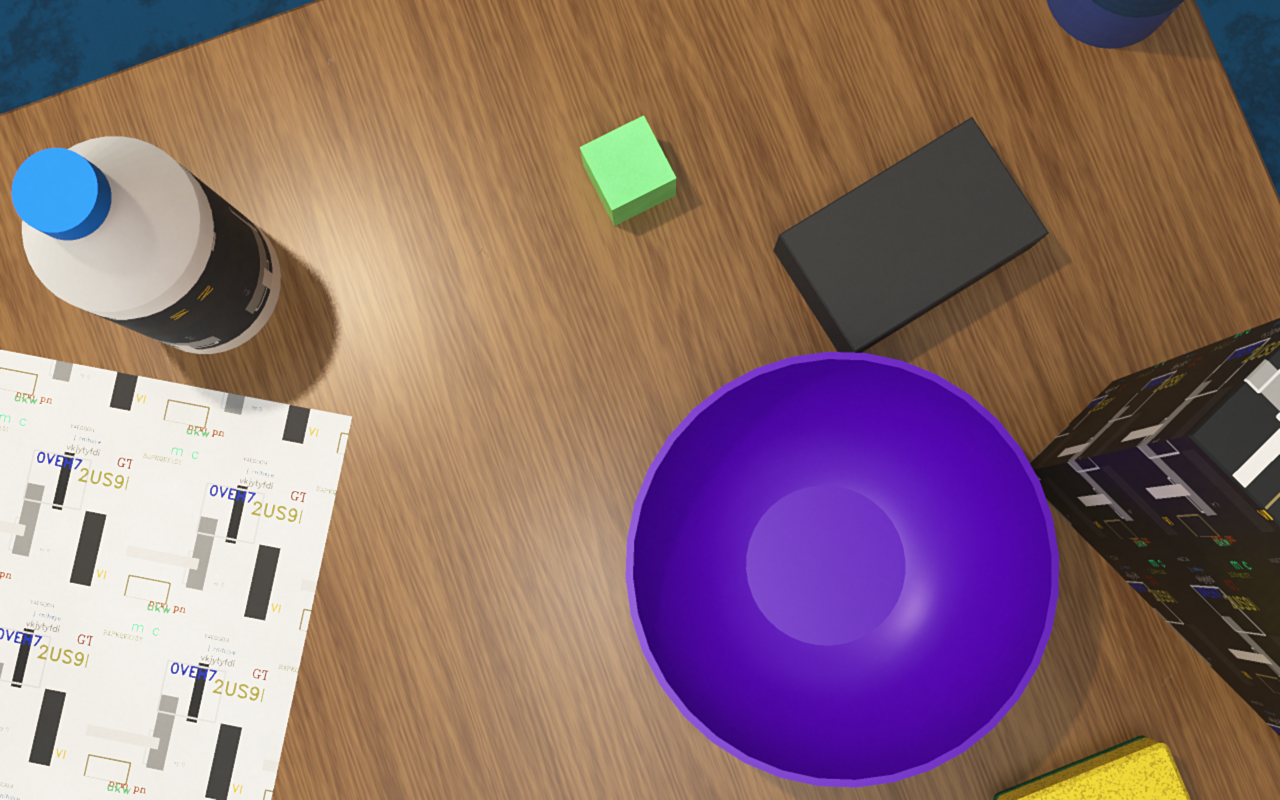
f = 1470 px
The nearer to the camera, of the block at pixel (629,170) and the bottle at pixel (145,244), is the bottle.
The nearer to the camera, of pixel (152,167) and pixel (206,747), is pixel (152,167).
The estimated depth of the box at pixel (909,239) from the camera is 640mm.
